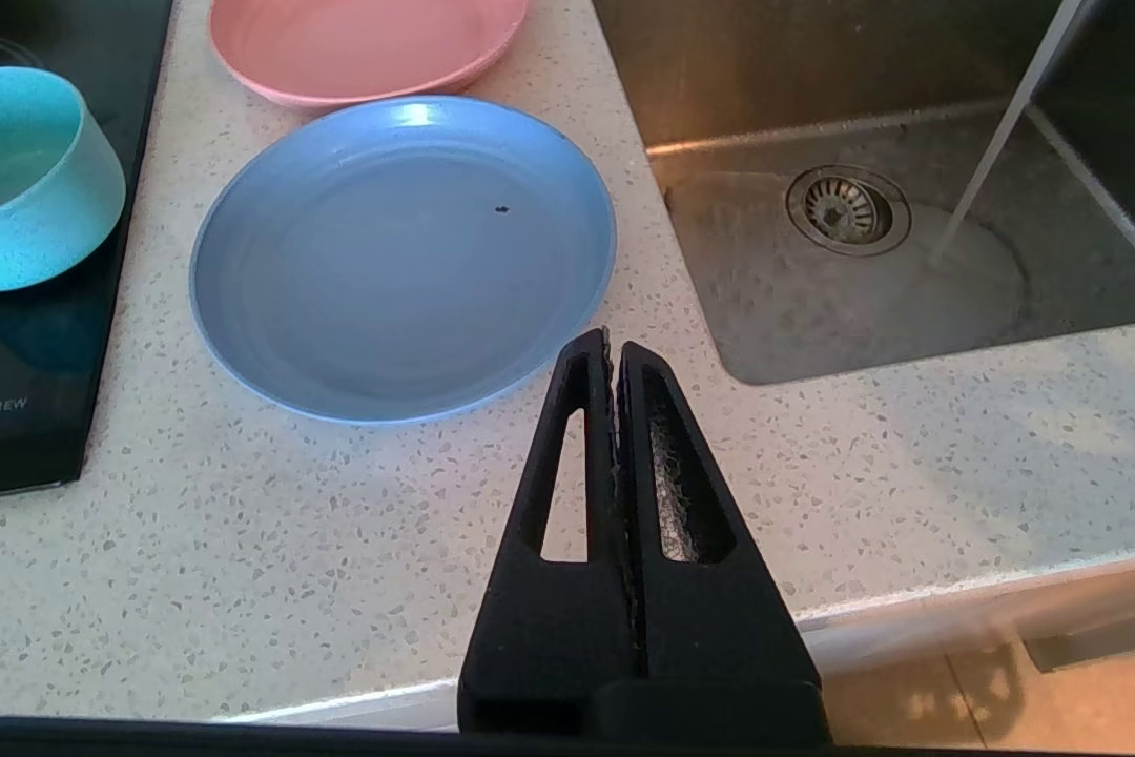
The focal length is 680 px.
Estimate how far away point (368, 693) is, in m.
0.252
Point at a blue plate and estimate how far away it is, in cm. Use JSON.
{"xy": [405, 250], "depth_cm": 35.1}
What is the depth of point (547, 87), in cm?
41.9
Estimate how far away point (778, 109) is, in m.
0.682
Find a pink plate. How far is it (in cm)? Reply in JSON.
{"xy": [321, 54], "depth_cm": 43.5}
